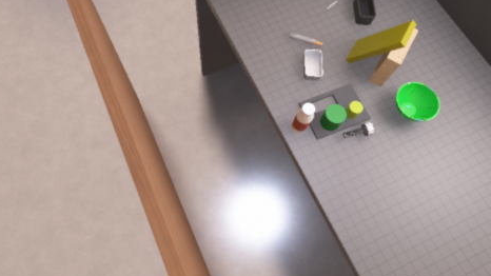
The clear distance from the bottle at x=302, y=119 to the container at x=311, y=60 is 13cm.
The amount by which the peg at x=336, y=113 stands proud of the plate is 6cm.
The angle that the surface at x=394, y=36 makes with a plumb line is 30 degrees.
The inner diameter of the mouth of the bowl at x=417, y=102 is 11cm.
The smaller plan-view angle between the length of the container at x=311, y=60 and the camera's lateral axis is 88 degrees.
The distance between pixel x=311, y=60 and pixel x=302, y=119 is 25cm.
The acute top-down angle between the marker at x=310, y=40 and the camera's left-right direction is 18 degrees.
